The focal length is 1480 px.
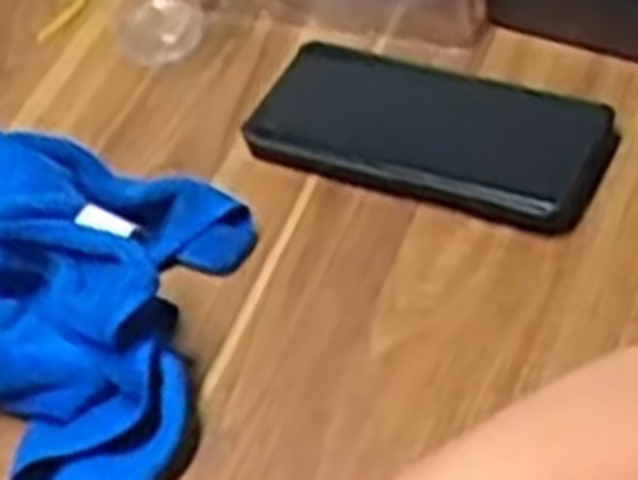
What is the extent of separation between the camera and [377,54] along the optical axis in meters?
0.790

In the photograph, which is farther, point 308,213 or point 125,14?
point 125,14

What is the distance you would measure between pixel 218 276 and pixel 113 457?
0.116m

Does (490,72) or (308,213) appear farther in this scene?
(490,72)

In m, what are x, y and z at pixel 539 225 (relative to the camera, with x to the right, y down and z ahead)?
(0.101, -0.007, 0.675)

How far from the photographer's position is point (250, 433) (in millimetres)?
618

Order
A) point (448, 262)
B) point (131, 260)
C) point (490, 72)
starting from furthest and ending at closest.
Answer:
point (490, 72) → point (448, 262) → point (131, 260)

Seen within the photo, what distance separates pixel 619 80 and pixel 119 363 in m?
0.298

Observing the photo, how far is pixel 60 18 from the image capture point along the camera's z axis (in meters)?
0.851

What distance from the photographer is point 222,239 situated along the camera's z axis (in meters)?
0.686

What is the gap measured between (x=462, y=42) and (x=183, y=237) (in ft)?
0.654

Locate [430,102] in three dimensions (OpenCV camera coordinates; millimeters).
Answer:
(57, -69, 749)

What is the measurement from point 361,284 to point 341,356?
41 mm

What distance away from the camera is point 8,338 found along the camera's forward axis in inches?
24.67

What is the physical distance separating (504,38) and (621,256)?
15.9 centimetres

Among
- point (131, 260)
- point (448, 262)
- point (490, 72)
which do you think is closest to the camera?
point (131, 260)

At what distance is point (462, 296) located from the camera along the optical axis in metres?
0.666

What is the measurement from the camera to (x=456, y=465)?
39.2 cm

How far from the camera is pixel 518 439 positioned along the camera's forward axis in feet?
1.287

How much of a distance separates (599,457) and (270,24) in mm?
481

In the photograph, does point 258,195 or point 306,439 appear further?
point 258,195

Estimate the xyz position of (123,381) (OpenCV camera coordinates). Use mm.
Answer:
(-80, 58, 610)

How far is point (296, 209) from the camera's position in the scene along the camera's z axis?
2.342ft
